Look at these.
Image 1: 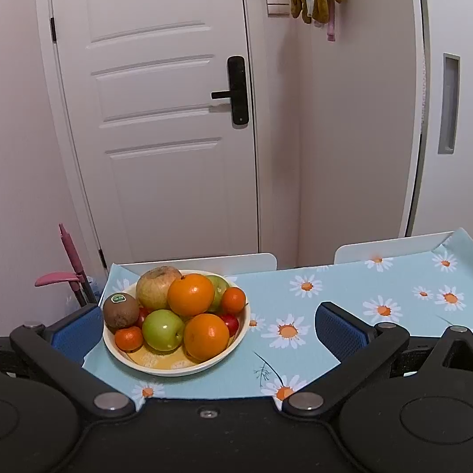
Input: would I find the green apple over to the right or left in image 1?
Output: left
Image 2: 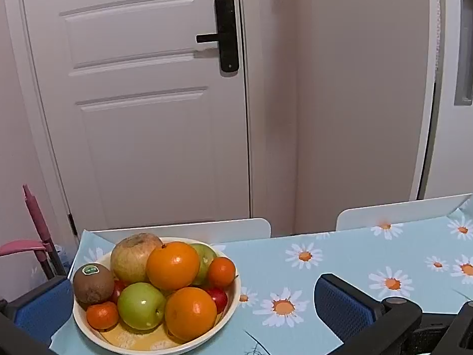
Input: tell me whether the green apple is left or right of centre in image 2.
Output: left
